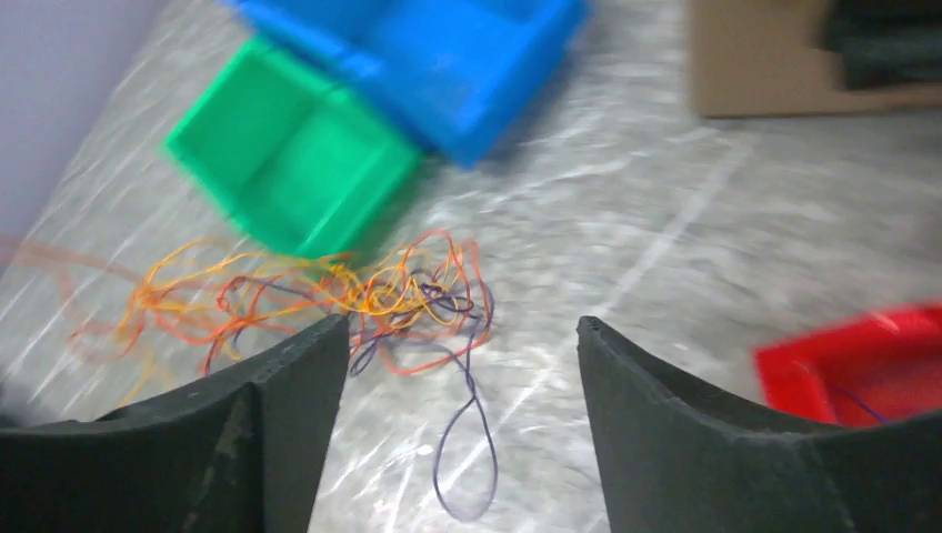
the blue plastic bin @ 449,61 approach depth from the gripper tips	32 centimeters.
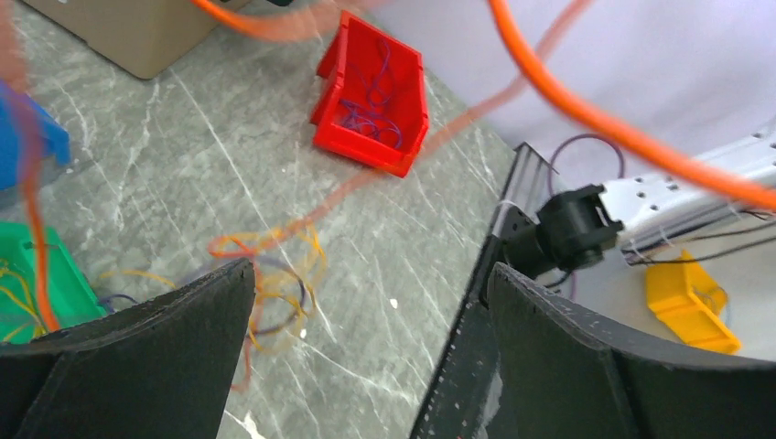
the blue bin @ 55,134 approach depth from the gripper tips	13 centimeters.
